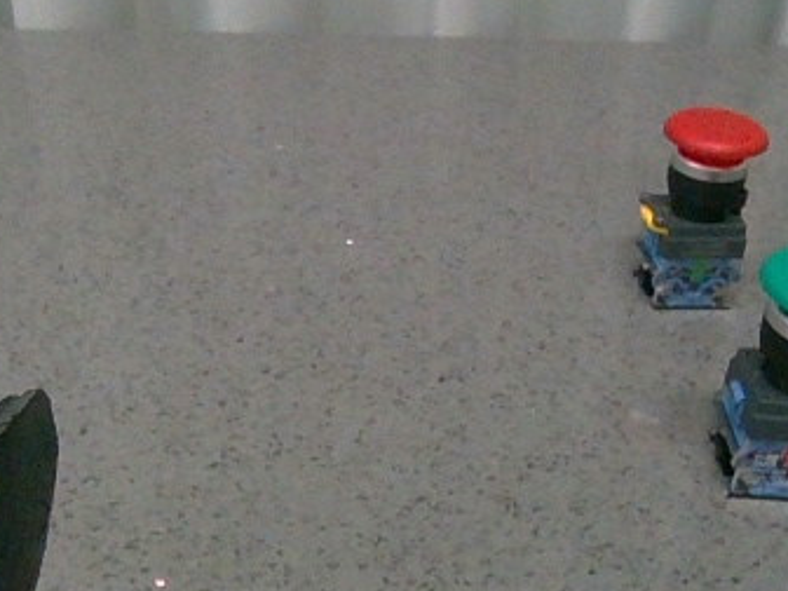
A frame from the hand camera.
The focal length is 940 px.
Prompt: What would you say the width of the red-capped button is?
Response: 3.7 centimetres

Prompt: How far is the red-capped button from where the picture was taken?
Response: 34.8 centimetres

